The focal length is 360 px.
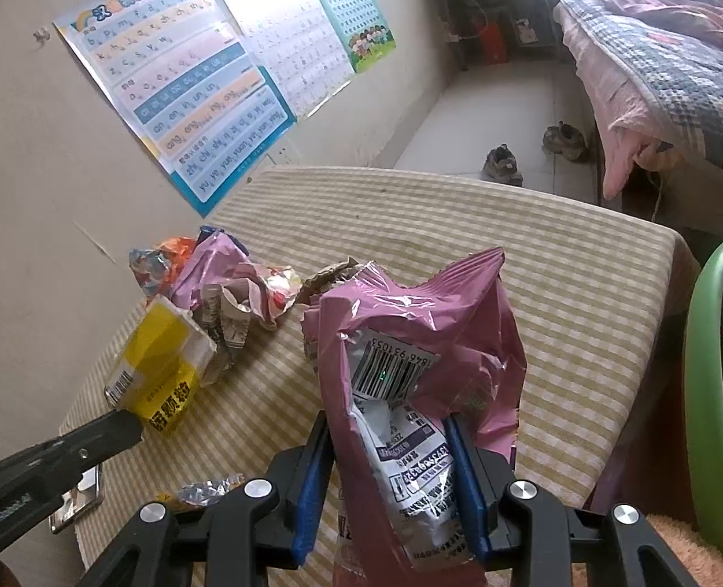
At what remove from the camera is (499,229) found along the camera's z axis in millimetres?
247

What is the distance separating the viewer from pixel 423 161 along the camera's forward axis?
1238 millimetres

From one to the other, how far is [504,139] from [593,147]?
0.33 m

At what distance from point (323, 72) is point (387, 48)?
48.0 cm

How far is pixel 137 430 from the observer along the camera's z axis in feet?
0.48

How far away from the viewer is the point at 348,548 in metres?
0.09

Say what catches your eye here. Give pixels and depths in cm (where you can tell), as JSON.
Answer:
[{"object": "pink bag", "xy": [444, 316], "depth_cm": 9.9}, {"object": "green bin", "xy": [716, 409]}]

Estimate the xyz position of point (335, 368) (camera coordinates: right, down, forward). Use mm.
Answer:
(-7, 19, 91)

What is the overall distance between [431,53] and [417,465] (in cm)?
200.9

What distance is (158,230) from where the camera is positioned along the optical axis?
0.61 m

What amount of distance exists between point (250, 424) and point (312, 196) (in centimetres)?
26.4

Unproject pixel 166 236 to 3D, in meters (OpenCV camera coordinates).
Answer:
(-0.387, -0.122, 0.627)

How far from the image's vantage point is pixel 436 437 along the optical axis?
0.09m

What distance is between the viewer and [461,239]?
0.840 ft

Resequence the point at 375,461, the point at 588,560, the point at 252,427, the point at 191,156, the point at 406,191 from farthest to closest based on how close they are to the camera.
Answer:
1. the point at 191,156
2. the point at 406,191
3. the point at 252,427
4. the point at 375,461
5. the point at 588,560

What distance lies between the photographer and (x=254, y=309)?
0.825ft

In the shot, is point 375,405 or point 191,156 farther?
point 191,156

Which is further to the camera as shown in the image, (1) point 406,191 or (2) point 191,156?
(2) point 191,156
